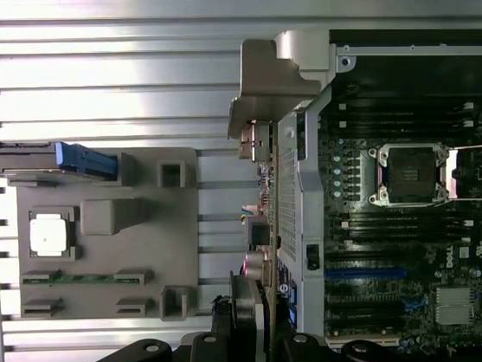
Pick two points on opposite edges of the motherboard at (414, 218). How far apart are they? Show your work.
Actual size ≈ 30.4 cm
Edges: (414, 99), (414, 351)
Size in the image = 351 − 99 = 252 px
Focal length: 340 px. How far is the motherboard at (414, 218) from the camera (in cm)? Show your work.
Depth = focal length × actual size / size in the image = 340 × 30.4 / 252 = 41.0 cm
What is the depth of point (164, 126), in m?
0.416
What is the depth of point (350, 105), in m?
0.396
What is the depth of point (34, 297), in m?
0.414
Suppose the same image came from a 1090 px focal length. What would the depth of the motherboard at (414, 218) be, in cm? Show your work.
Depth = focal length × actual size / size in the image = 1090 × 30.4 / 252 = 131.5 cm
